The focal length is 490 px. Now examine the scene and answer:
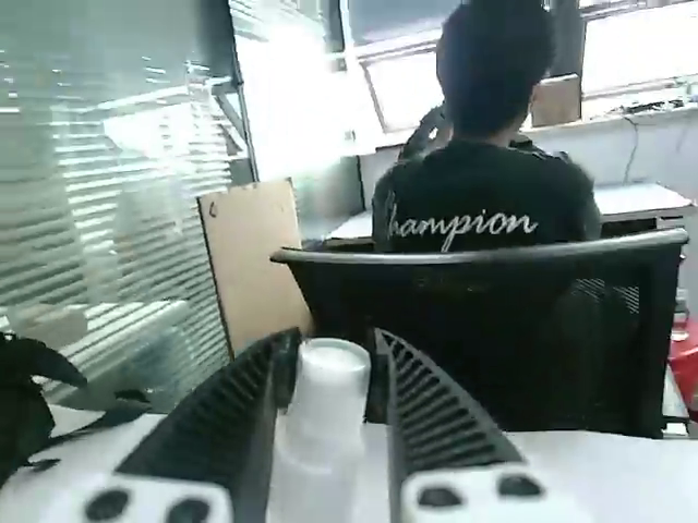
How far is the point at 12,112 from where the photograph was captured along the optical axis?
75.9cm

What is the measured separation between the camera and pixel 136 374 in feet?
3.12

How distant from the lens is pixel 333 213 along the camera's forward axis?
1805 millimetres

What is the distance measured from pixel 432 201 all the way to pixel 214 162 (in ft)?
1.97

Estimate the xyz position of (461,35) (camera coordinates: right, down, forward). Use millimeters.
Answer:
(155, -347, 755)

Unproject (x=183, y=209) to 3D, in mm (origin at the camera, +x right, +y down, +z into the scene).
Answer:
(-388, -115, 1084)

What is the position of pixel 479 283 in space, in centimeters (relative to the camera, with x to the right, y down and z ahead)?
(12.9, 2.4, 53.1)

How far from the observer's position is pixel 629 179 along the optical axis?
179.4 centimetres

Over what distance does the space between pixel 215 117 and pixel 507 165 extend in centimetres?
73.8

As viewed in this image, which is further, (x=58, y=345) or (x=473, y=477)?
(x=58, y=345)

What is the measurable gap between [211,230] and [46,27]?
1.583 feet

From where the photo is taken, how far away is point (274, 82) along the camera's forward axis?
146.1 centimetres

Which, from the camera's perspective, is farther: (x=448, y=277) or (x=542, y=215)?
(x=542, y=215)

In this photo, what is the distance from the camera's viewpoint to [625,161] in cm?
177.6

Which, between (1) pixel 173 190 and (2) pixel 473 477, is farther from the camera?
(1) pixel 173 190

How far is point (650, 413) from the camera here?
592 mm

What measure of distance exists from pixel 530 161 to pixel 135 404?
69.9 centimetres

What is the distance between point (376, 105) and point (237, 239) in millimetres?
1143

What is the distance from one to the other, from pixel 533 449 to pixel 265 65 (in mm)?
1285

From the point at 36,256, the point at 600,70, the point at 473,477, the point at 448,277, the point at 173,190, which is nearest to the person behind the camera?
the point at 473,477

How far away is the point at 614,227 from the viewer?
1390 mm

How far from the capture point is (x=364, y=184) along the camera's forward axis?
220.9 centimetres

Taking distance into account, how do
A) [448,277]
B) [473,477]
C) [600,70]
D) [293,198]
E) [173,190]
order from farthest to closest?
[600,70] > [293,198] > [173,190] > [448,277] > [473,477]
